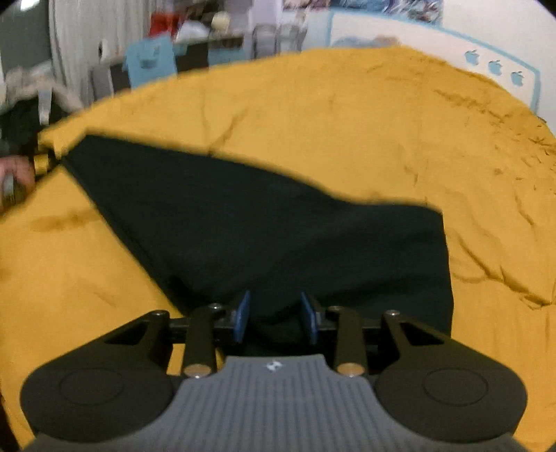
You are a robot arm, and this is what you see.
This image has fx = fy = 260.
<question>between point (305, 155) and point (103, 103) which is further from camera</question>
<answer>Point (103, 103).</answer>
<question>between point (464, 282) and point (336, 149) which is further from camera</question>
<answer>Point (336, 149).</answer>
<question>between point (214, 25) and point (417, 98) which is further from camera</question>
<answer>Point (214, 25).</answer>
